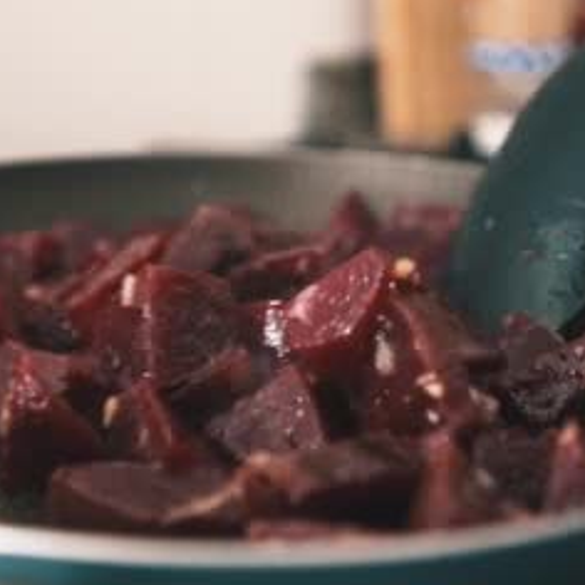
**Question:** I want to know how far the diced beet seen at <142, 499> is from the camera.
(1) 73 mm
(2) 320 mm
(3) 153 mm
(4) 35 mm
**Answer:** 2

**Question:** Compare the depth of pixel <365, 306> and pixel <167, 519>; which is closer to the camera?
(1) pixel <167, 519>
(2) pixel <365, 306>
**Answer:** 1

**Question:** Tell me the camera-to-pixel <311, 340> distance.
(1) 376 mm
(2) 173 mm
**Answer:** 1

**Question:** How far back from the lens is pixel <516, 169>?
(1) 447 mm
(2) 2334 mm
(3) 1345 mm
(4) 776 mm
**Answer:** 1

